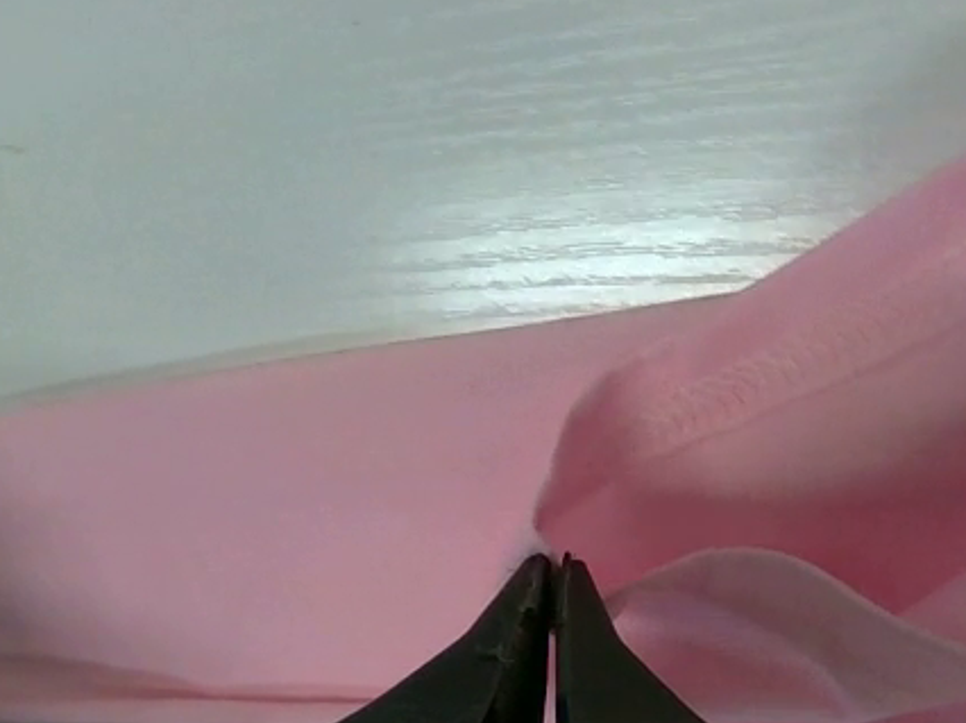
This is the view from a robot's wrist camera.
TCP to the pink cloth seen at <955, 477> along tool axis - 0.014 metres
the pink cloth seen at <955, 477> lateral side - right
